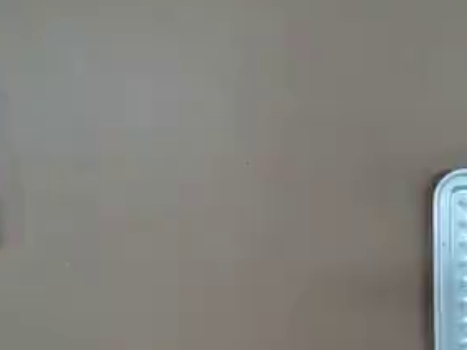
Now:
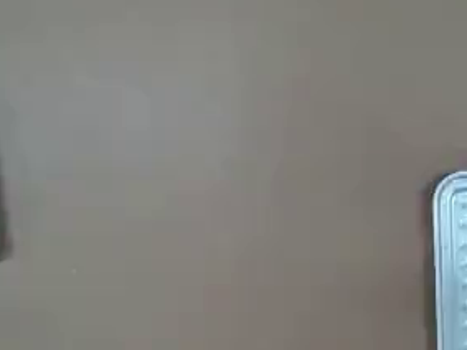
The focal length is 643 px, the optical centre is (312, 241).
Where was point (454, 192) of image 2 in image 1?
[454, 190]
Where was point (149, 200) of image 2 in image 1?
[145, 193]
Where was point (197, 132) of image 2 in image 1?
[195, 124]
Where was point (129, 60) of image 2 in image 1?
[127, 48]
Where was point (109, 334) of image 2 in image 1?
[102, 329]
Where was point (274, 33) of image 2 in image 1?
[277, 25]
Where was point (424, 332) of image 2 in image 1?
[421, 329]
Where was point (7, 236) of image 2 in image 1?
out of view
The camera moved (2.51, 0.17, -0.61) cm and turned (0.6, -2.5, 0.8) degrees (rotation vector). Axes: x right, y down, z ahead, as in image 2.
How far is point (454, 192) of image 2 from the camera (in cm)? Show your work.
Same point in image 1: (454, 190)
Lens distortion: small
Corrected for the turn = (454, 190) rotated by (-0.6, 2.5, -0.8) degrees = (483, 194)
Parallax in x = 483 − 454 = 29 px
Pixels from centre = 483 − 312 = 171 px
Depth = (focal length × move right − pixels from centre × move ahead) / parallax = (643 × 2.51 − 171 × (-0.61)) / 29 = (1613.93 − (-104.31)) / 29 = 1718.24 / 29 = 59.2 cm
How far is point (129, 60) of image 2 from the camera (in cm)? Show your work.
Same point in image 1: (127, 48)
Lens distortion: small
Corrected for the turn = (127, 48) rotated by (-0.6, 2.5, -0.8) degrees = (155, 60)
Parallax in x = 155 − 129 = 26 px
Pixels from centre = 155 − 312 = -157 px
Depth = (focal length × move right − pixels from centre × move ahead) / parallax = (643 × 2.51 − (-157) × (-0.61)) / 26 = (1613.93 − 95.77) / 26 = 1518.16 / 26 = 58.4 cm
